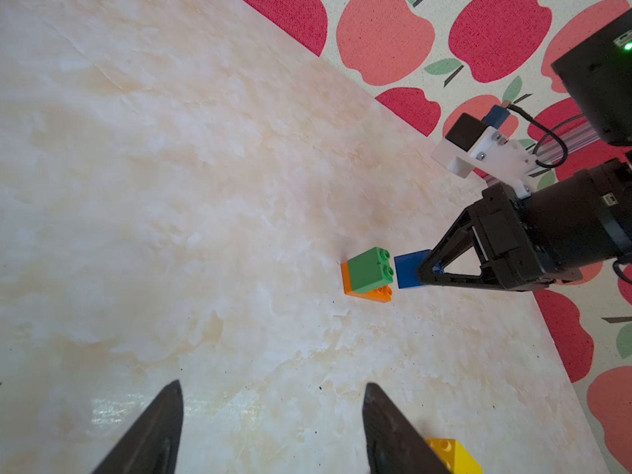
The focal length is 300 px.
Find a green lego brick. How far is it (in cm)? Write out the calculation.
Location: (371, 273)
Edges: (349, 278), (389, 263)
Size in pixels = √((389 − 349)² + (278 − 263)²) = 43 px
Physical size ≈ 4.1 cm
Depth = focal length × physical size ÷ size in pixels = 300 × 4.1 ÷ 43 = 28.6 cm
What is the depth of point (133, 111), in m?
0.253
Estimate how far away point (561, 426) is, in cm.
47.5
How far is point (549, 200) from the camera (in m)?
0.195
